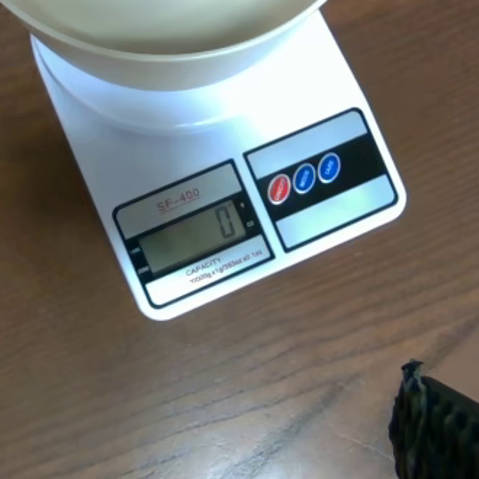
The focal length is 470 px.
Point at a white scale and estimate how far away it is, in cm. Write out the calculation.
Location: (241, 172)
Edges: (88, 184), (352, 75)
Apparent span = sqrt((352 - 88)^2 + (184 - 75)^2) = 286 px
True span: about 14.9 cm
Distance = focal length * true span / apparent span = 470 * 14.9 / 286 = 24.5 cm
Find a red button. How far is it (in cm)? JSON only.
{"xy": [279, 186], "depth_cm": 24.1}
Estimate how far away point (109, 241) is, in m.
0.254
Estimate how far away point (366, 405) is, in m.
0.242
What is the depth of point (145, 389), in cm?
24.3
